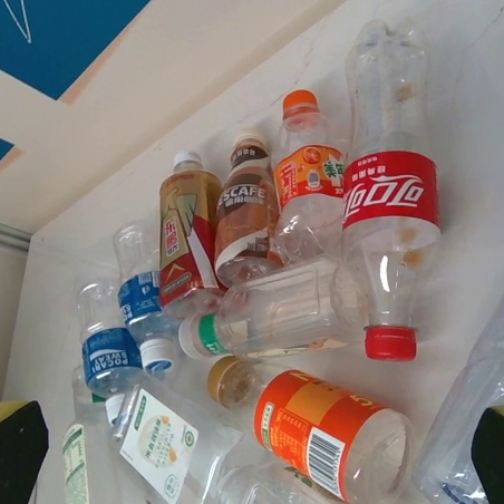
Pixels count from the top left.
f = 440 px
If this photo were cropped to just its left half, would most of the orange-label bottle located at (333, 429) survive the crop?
No.
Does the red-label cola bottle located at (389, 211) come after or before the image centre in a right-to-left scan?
Before.
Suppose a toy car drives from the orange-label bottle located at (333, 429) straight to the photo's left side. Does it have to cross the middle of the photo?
Yes.
